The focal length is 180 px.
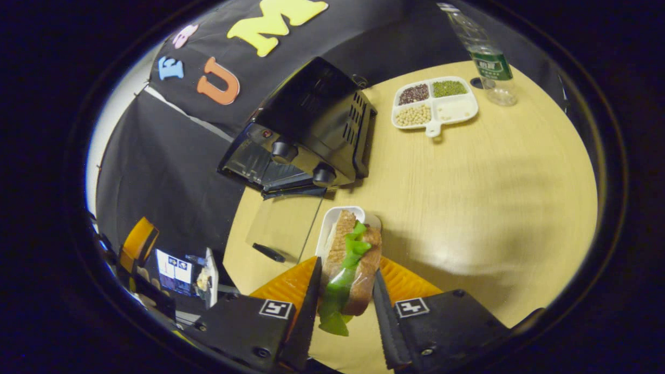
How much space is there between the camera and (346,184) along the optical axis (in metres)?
0.31

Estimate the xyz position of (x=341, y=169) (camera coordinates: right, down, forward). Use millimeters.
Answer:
(12, -27, 239)

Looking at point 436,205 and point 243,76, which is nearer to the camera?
point 436,205

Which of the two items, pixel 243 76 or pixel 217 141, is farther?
pixel 217 141

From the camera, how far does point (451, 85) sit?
0.678 ft

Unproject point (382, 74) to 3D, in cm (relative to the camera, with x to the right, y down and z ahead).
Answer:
(14.6, -38.3, 40.3)

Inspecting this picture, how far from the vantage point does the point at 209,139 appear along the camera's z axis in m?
0.89

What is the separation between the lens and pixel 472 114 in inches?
6.79

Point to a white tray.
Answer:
(332, 228)

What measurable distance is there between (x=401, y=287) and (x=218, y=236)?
1350mm

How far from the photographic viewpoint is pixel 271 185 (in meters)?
0.43

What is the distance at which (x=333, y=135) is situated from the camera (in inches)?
9.23

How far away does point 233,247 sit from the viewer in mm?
676

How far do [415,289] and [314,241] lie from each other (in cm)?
24.1

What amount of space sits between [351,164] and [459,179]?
15.6 cm

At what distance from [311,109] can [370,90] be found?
1.059ft

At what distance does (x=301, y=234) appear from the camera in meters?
0.33

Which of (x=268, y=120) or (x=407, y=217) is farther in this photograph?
(x=407, y=217)

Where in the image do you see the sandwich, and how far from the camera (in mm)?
(352, 261), 109 mm
